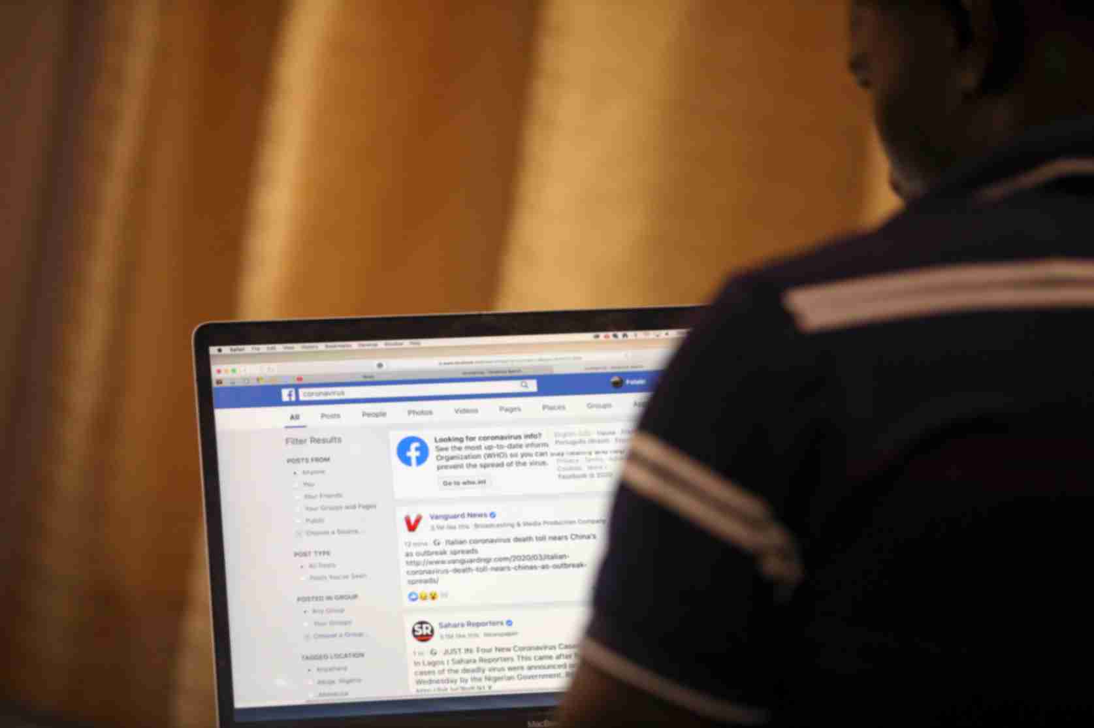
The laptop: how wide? The laptop is approximately 30.0 centimetres in width.
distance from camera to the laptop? Along the camera's viewing axis, the laptop is 94.3 centimetres out.
